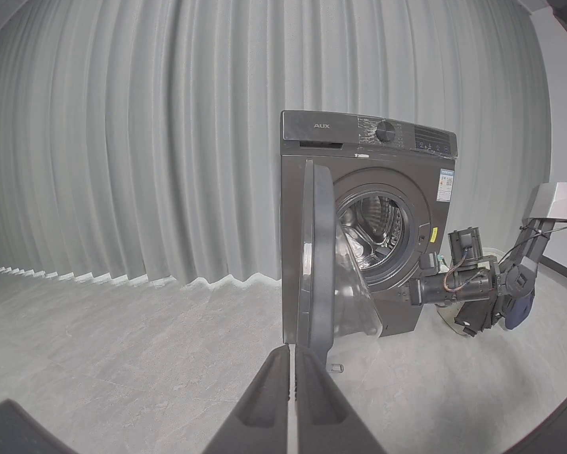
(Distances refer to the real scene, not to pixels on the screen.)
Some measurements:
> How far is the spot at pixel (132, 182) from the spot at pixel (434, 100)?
73.5 in
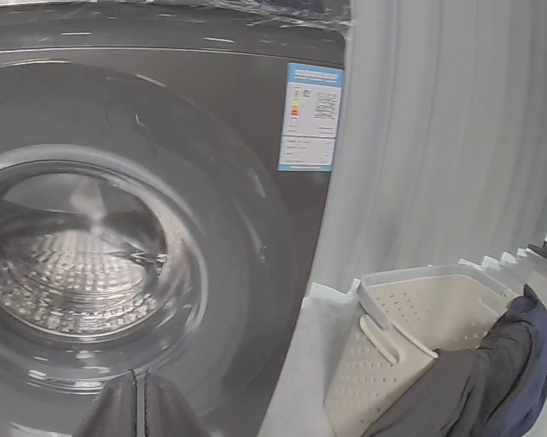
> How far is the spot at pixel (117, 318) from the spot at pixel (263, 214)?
9.8 in
